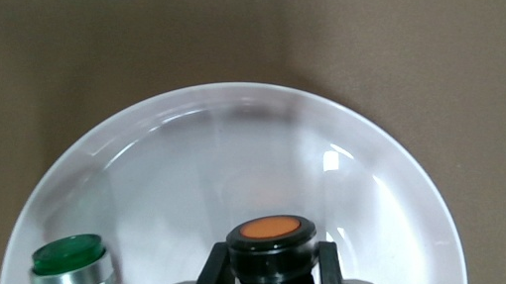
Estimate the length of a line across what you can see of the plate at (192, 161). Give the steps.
Physical size ≈ 16.1 cm
Opposite edges: (14, 228), (437, 192)
Size in the image = √((437 - 14)² + (228 - 192)²) = 425 px
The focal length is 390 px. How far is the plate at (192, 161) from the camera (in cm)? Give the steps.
Distance from the camera = focal length · physical size / size in the image = 390 · 16.1 / 425 = 14.8 cm
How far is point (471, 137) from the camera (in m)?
0.170
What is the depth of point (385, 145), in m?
0.151
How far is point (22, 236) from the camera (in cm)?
14.0
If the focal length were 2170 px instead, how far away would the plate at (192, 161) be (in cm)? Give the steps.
Distance from the camera = focal length · physical size / size in the image = 2170 · 16.1 / 425 = 82.2 cm
